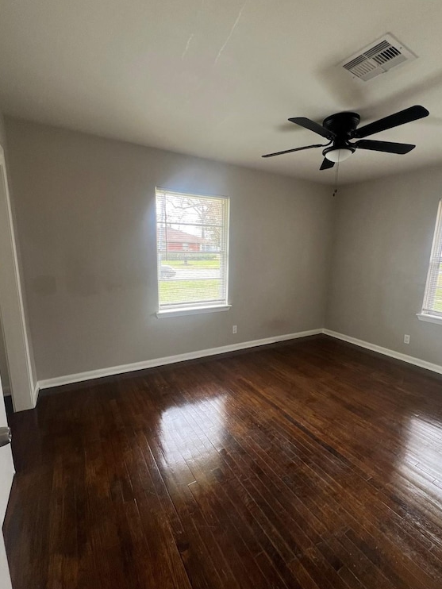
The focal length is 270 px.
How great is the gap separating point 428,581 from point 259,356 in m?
2.74

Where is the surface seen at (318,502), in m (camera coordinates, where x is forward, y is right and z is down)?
(1.60, 0.60, 1.28)

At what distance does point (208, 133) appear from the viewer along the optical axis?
274 cm

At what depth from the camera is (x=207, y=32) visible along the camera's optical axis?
59.7 inches

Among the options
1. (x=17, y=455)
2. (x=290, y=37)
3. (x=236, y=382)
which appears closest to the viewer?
(x=290, y=37)

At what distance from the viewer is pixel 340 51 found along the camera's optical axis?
157 centimetres

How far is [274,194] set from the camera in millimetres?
4085

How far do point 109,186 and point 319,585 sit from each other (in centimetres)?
349

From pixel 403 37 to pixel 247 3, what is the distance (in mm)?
845

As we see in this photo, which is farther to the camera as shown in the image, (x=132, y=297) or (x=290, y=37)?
(x=132, y=297)

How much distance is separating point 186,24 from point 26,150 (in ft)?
6.53

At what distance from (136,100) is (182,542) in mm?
2935

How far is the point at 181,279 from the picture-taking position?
11.7 feet

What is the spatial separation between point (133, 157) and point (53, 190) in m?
0.89

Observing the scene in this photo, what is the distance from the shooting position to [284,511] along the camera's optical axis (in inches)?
60.7

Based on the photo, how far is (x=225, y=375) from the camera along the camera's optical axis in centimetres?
329

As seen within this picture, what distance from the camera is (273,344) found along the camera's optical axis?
4.38m

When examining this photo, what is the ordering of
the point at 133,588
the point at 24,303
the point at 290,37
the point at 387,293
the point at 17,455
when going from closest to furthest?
1. the point at 133,588
2. the point at 290,37
3. the point at 17,455
4. the point at 24,303
5. the point at 387,293

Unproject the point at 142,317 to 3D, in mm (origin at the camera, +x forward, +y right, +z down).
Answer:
(3356, -946, 292)

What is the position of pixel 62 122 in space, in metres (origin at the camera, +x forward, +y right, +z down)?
(2.63, -1.44, -1.56)

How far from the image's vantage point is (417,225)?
3571 mm

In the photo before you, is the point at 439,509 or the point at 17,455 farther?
the point at 17,455

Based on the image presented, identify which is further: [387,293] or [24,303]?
[387,293]
